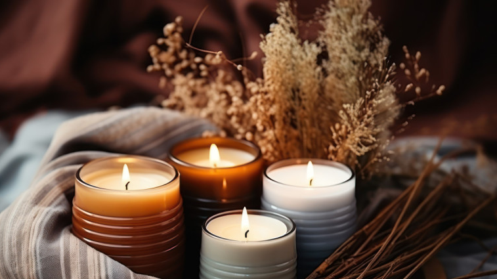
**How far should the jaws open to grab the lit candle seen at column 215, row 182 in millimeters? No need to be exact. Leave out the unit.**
79

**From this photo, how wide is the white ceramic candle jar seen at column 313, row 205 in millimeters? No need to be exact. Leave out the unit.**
70

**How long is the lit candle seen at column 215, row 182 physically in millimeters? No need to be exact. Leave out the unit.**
116

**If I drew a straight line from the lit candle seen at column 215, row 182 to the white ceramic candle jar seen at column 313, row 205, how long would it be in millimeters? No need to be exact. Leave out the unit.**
78

